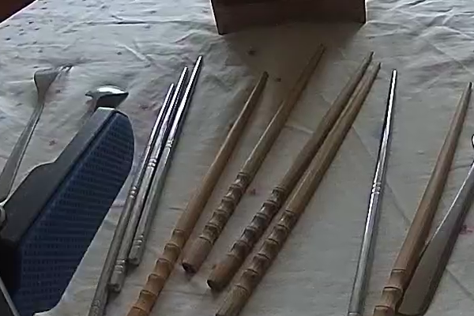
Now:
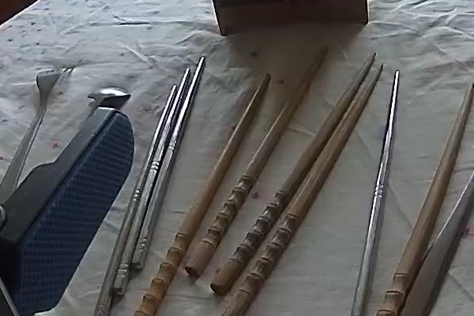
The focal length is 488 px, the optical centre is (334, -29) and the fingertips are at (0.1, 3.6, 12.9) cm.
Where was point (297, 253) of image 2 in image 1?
[294, 248]
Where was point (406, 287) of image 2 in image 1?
[404, 282]
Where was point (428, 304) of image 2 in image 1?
[426, 300]
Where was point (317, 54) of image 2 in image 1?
[315, 53]
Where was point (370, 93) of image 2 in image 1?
[367, 91]
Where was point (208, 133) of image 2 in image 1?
[206, 131]
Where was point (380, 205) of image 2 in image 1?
[377, 201]
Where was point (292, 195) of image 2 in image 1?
[289, 192]
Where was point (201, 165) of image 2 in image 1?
[198, 162]
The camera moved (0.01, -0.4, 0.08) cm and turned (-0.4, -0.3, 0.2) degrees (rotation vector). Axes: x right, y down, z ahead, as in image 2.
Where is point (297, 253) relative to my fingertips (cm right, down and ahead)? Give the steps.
Match in image 1: (294, 248)
Lens distortion: too large to triangulate
Depth ≈ 20.4 cm
Right of the camera ≈ -1.8 cm
Down from the camera ≈ 13.4 cm
Offset = (right, down, depth) - fingertips = (-1.8, 13.4, 20.4) - (0.1, 3.6, 12.9) = (-1.9, 9.8, 7.5) cm
Would the fingertips close on that exact spot? no
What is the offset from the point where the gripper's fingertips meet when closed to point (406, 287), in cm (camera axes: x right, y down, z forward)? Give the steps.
Match in image 1: (404, 282)
Lens distortion: too large to triangulate
Depth ≈ 17.4 cm
Right of the camera ≈ 3.1 cm
Down from the camera ≈ 13.4 cm
Offset = (right, down, depth) - fingertips = (3.1, 13.4, 17.4) - (0.1, 3.6, 12.9) = (3.0, 9.8, 4.5) cm
Would the fingertips close on that exact spot? no
